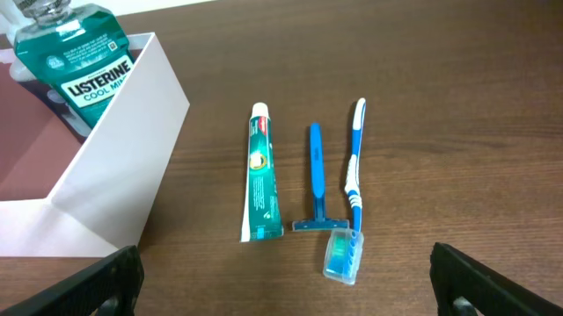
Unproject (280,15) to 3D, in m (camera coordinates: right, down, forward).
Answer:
(0.002, -0.236, 0.473)

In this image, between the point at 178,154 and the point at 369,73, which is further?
the point at 369,73

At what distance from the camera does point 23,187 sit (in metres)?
0.300

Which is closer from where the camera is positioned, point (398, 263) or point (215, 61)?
point (398, 263)

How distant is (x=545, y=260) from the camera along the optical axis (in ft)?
0.625

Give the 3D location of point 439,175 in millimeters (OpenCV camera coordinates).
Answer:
(137, 16, 243)

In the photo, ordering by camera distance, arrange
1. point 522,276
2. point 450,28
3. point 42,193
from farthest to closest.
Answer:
point 450,28, point 42,193, point 522,276

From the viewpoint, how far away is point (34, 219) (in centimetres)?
17.7

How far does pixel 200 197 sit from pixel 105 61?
139 millimetres

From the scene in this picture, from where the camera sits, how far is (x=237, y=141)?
30.0 centimetres

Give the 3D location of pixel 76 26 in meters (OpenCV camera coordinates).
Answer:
(-0.152, -0.098, 0.212)

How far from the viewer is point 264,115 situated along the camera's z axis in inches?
11.36

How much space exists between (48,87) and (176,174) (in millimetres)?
137

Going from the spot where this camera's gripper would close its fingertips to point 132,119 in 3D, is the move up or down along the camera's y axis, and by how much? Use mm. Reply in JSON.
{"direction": "up", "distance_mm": 66}

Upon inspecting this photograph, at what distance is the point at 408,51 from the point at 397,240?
0.259m

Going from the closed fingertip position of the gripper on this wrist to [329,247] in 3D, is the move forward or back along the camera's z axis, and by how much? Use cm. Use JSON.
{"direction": "forward", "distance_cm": 11.3}

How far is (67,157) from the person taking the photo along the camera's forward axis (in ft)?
1.053

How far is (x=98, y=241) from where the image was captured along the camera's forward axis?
0.206 metres

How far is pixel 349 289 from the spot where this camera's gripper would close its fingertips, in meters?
0.126

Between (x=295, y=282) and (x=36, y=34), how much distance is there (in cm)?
26.0

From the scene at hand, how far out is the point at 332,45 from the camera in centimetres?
39.3

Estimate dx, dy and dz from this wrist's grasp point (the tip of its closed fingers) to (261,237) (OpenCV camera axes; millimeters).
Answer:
(-13, 28, 126)

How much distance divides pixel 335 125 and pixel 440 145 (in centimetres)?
9.9

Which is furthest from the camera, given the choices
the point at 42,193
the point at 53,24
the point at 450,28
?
the point at 450,28

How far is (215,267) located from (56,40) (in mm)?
208

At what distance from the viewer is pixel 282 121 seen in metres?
0.310

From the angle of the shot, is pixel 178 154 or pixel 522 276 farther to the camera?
pixel 178 154
